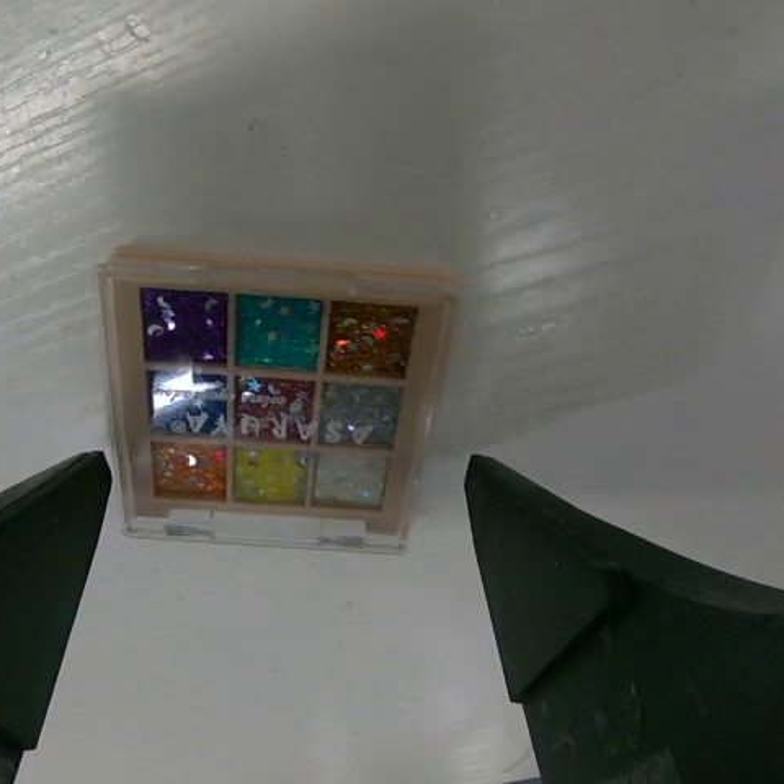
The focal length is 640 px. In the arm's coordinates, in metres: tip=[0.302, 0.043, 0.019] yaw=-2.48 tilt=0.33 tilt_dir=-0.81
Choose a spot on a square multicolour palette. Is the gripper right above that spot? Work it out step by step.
Square multicolour palette: pixel (273, 383)
Going straight down, the gripper lands at: (285, 455)
Gap right in the picture ≈ -0.003 m
Gap up in the picture ≈ 0.021 m
Picture right, in the arm's axes = (cos(yaw), sin(yaw)) = (cos(-2.48), sin(-2.48)) = (-0.789, -0.614)
Picture up, in the arm's axes = (-sin(yaw), cos(yaw)) = (0.614, -0.789)
Move = gap right * picture right + gap up * picture up = -0.003 * (-0.789, -0.614) + 0.021 * (0.614, -0.789) = (0.015, -0.015) m
New position = tip + move = (0.302, 0.043) + (0.015, -0.015) = (0.317, 0.028) m
Length of the move = sqrt(0.015^2 + (-0.015)^2) = 0.021 m
Lined up (within 0.02 m)? 0.021 >= 0.02, so no
